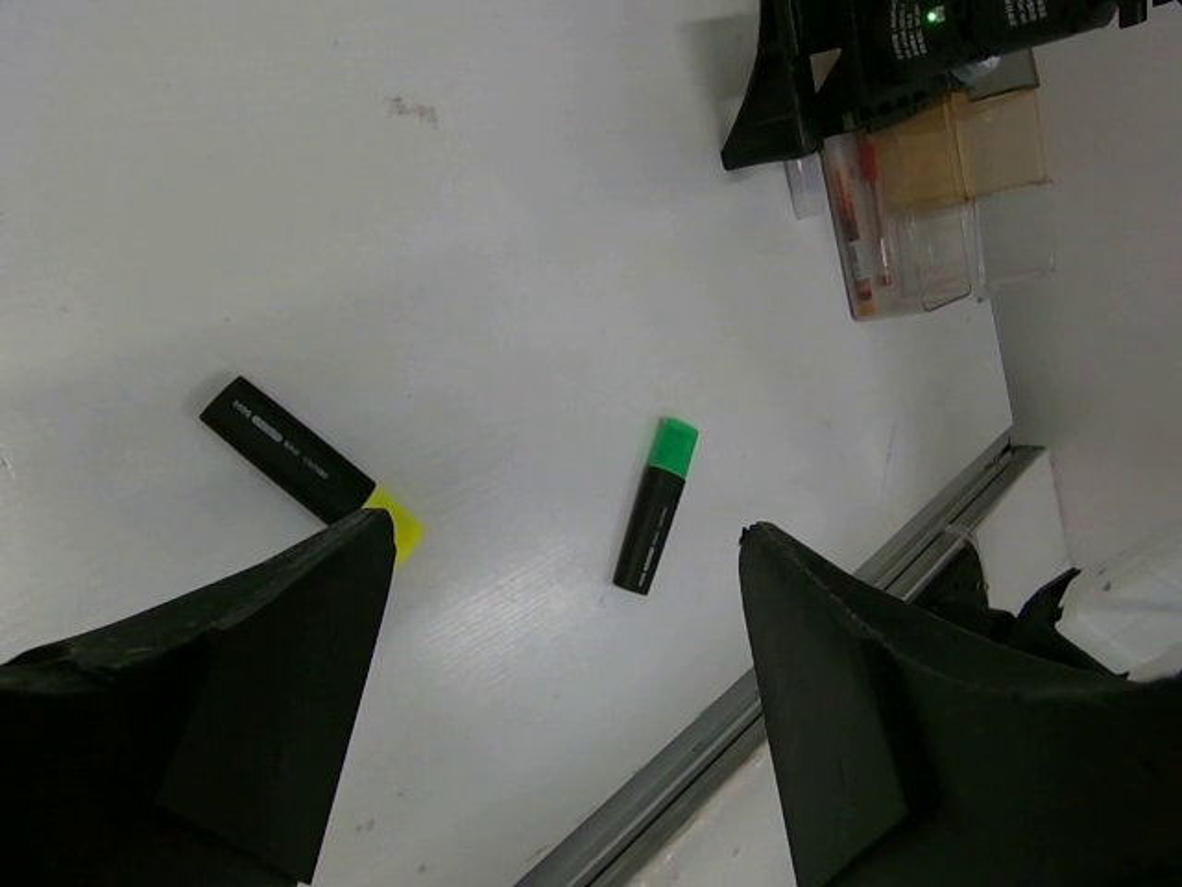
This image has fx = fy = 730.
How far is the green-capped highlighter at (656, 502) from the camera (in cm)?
43.0
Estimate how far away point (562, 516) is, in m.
0.40
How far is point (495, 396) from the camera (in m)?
0.37
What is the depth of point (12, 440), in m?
0.25
